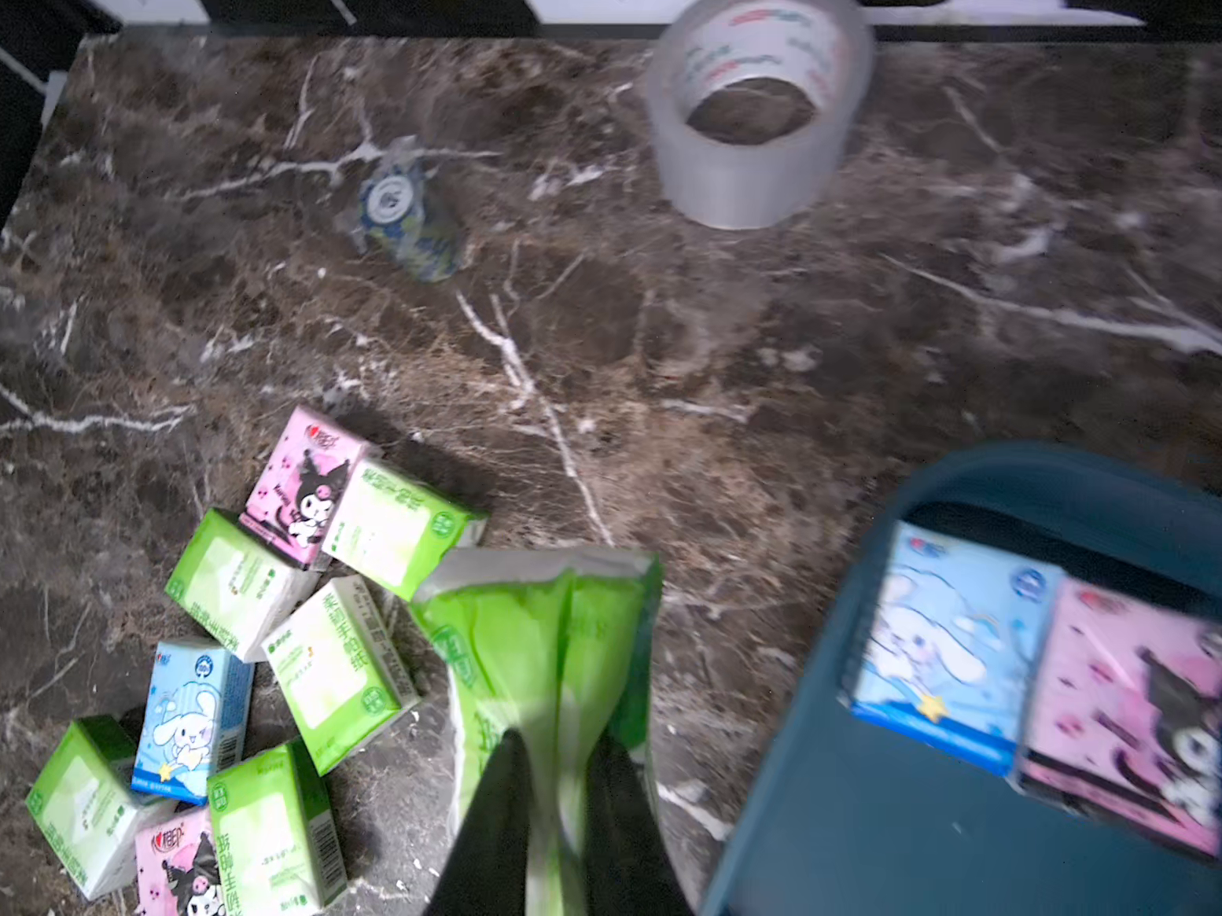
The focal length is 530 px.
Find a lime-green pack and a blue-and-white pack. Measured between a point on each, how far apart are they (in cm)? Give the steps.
Lime-green pack: at (272, 815), depth ≈ 26.0 cm
Blue-and-white pack: at (944, 675), depth ≈ 19.6 cm
Difference in the image plane ≈ 29.6 cm
Depth difference = 26.0 - 19.6 = 6.4 cm
Distance = √(difference in the image plane² + depth difference²) = √(29.6² + 6.4²) = 30.3 cm
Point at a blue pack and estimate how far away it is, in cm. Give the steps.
Pixel: (199, 682)
Edges: (145, 710), (244, 729)
Size in the image = √((244 - 145)² + (729 - 710)²) = 101 px
True size ≈ 5.5 cm
Distance from the camera = focal length × true size / size in the image = 530 × 5.5 / 101 = 28.9 cm
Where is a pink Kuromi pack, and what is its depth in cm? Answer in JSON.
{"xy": [1137, 678], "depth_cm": 18.0}
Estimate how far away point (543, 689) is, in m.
0.09
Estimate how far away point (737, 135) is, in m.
0.29
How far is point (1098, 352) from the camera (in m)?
0.23
